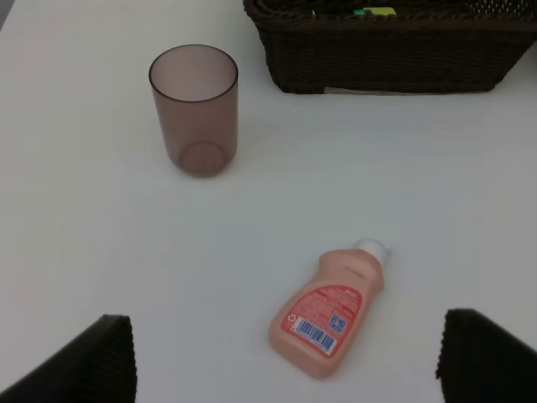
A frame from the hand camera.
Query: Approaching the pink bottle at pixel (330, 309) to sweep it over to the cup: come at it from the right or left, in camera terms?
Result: right
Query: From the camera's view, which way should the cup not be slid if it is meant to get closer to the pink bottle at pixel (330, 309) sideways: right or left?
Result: left
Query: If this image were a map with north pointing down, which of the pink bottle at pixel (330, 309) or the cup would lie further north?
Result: the pink bottle
